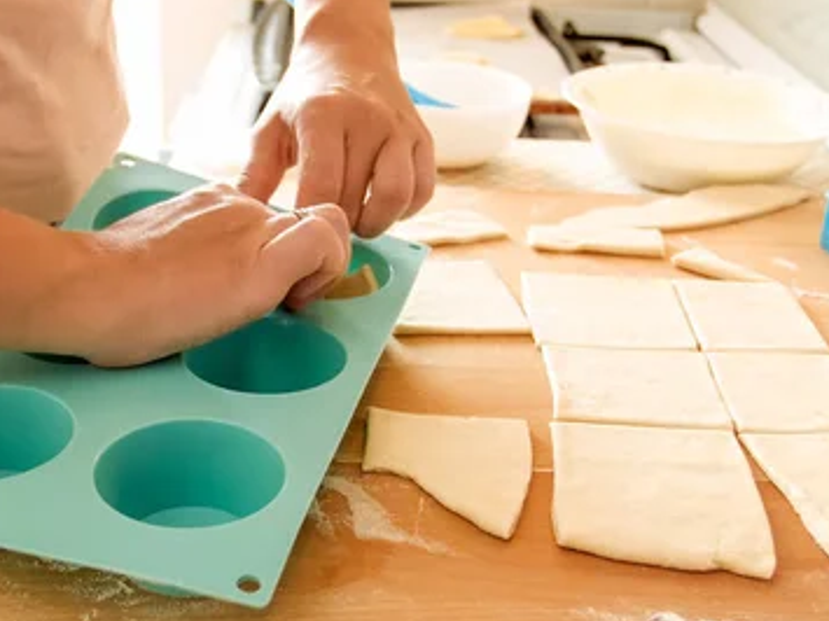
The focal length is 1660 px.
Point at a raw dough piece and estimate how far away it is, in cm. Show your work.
Position in the image: (697, 208)
Opposite edges: (563, 225), (809, 194)
Apparent size = sqrt((809 - 563)^2 + (225 - 194)^2) = 248 px
Physical size: about 14.1 cm
Depth = focal length * physical size / apparent size = 1660 * 14.1 / 248 = 94.4 cm
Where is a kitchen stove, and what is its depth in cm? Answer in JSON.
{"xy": [437, 43], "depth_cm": 135.5}
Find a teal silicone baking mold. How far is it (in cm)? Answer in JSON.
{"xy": [131, 435], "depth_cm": 66.4}
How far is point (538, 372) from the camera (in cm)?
77.7
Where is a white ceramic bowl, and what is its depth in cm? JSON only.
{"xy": [701, 122], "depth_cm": 108.9}
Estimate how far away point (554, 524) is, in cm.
67.5
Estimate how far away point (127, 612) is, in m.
0.63
